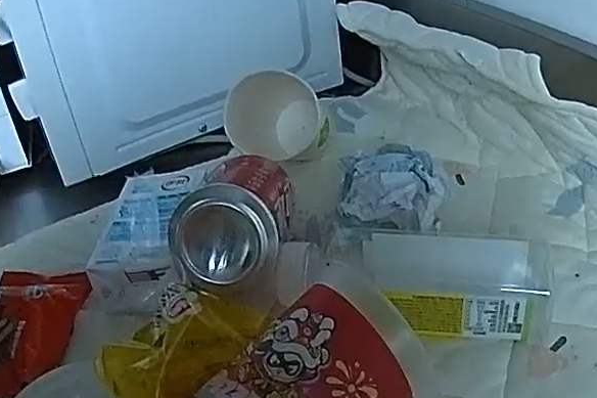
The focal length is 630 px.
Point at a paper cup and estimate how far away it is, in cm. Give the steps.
Location: (277, 115)
Opposite edges: (224, 103), (328, 128)
Size in the image = √((328 − 224)² + (128 − 103)²) = 107 px
True size ≈ 8.0 cm
Distance = focal length × true size ÷ size in the image = 630 × 8.0 ÷ 107 = 47.1 cm
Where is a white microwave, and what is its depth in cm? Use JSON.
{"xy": [144, 7], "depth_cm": 46.9}
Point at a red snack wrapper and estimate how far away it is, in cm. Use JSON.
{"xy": [16, 340], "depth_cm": 36.3}
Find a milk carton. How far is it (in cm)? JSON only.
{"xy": [136, 226], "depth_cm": 41.4}
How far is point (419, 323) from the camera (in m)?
0.359
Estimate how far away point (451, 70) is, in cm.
45.6
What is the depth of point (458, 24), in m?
0.495
